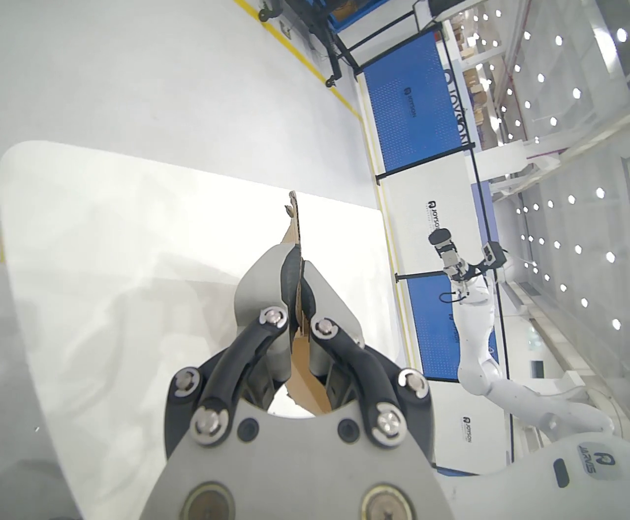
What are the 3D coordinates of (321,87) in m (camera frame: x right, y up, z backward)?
(0.192, 1.698, -2.211)

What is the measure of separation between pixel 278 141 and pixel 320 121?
2.641ft

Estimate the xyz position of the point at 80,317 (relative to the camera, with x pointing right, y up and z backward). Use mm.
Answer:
(-165, -40, -167)

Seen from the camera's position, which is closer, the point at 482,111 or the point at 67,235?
the point at 67,235

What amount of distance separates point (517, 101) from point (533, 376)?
5158 millimetres

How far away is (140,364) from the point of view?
0.20 m

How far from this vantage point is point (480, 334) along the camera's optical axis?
2.335 ft

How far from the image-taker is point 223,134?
114.1 centimetres

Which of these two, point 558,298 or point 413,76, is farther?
point 558,298

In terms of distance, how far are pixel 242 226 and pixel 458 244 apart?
3355 millimetres

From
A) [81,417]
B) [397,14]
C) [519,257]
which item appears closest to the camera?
[81,417]

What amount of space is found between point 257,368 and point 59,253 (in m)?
0.19

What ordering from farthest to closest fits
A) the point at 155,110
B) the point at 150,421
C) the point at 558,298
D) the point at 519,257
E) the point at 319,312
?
the point at 519,257 → the point at 558,298 → the point at 155,110 → the point at 150,421 → the point at 319,312

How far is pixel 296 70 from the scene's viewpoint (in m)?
1.86

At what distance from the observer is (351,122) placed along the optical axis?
9.115 ft

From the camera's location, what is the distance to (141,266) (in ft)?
0.68

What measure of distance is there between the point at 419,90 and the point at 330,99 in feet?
4.84

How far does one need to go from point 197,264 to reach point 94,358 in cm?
11.9

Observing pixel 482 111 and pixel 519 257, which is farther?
pixel 519 257

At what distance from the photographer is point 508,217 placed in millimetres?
5185

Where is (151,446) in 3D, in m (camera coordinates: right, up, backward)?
(-0.131, -0.160, -0.195)

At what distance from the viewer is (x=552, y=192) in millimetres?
4457

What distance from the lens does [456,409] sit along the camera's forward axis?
10.102ft
